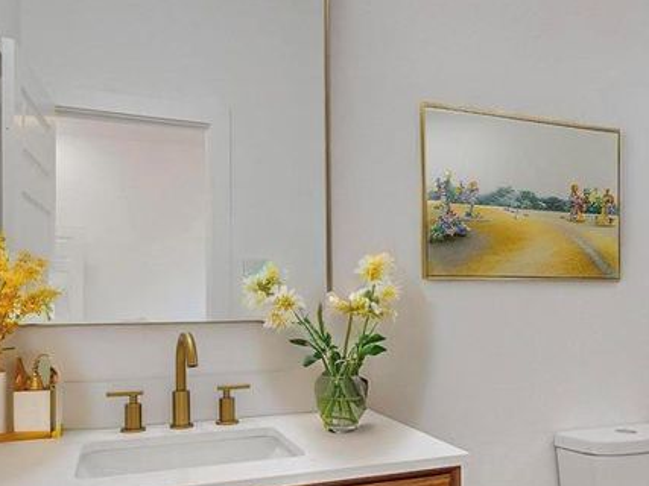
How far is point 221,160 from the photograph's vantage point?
66.4 inches

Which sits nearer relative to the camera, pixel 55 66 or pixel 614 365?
pixel 55 66

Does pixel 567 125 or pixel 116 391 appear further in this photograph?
pixel 567 125

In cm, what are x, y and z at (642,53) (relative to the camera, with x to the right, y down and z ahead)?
(99, -59, 204)

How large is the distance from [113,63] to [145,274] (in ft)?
1.51

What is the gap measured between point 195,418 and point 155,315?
0.25 metres

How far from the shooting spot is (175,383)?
160cm

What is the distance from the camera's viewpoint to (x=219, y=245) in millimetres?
1672

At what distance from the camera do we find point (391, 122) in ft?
5.96

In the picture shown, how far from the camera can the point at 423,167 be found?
5.96 feet

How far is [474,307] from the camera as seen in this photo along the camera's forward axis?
6.04 ft

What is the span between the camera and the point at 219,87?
169 cm

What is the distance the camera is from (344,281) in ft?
5.71

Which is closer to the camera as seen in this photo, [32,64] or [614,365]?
[32,64]

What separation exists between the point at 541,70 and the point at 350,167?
0.67 metres

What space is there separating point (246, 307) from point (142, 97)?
512 mm

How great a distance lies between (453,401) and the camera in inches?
70.9

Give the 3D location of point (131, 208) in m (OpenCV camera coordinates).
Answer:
(-0.41, -0.07, 1.63)

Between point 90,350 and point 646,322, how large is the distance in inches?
61.0

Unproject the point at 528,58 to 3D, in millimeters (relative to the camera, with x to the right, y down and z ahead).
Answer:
(589, -531, 1940)

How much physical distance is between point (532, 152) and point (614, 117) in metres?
0.33
